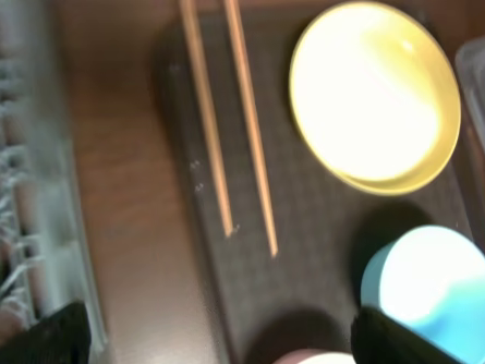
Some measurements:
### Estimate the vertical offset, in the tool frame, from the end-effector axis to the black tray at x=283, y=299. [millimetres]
The TCP, moving up or down in the gripper frame to center on the black tray at x=283, y=299, needs to go 144 millimetres down.

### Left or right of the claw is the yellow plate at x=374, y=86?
Looks like right.

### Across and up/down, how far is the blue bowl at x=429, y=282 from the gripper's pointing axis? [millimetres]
To line the gripper up with the blue bowl at x=429, y=282 in its own frame, it should move 200 millimetres to the right and 151 millimetres down.

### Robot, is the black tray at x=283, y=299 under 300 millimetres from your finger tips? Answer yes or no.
yes

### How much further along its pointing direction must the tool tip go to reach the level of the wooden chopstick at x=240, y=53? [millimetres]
274 millimetres along the approach axis.

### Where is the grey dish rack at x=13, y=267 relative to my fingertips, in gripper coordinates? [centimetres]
Move the gripper 14.9 centimetres to the left, 8.4 centimetres down and 13.2 centimetres forward.

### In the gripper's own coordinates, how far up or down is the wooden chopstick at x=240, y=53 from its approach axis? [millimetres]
The gripper should go 47 millimetres up.

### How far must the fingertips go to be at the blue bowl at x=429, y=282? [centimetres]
Around 31.9 centimetres, I'd say.

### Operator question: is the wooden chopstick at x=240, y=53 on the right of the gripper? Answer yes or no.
yes

